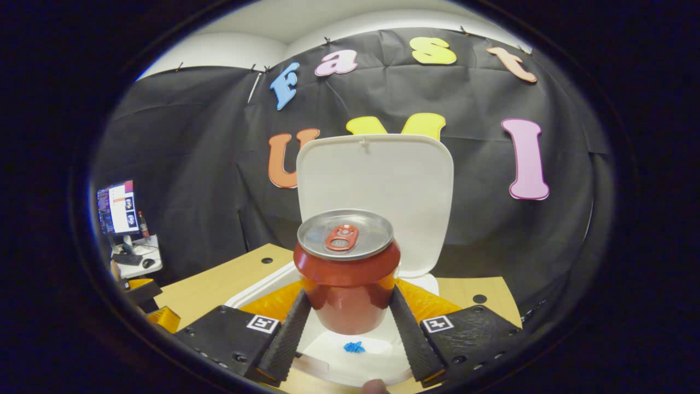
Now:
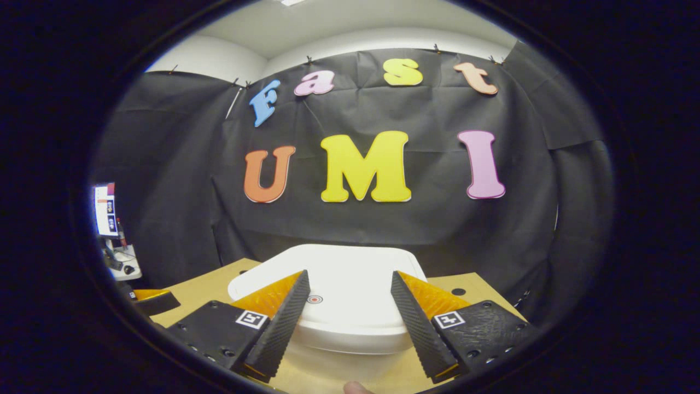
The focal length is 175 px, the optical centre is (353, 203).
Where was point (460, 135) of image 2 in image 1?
[504, 123]
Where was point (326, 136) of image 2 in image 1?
[352, 118]
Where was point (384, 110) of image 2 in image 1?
[416, 90]
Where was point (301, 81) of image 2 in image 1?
[321, 61]
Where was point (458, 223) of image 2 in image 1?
[495, 224]
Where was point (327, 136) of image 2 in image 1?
[353, 118]
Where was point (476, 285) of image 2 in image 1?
[497, 292]
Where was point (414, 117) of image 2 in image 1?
[451, 99]
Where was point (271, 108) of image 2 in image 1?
[292, 90]
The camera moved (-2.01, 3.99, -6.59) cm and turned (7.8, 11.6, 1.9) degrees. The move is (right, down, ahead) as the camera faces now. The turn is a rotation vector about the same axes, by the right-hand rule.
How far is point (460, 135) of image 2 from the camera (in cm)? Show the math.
Match in image 1: (504, 123)
Lens distortion: too large to triangulate
Depth ≈ 52.0 cm
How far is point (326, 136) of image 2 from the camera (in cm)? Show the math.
Match in image 1: (352, 118)
Lens distortion: too large to triangulate
Depth ≈ 66.5 cm
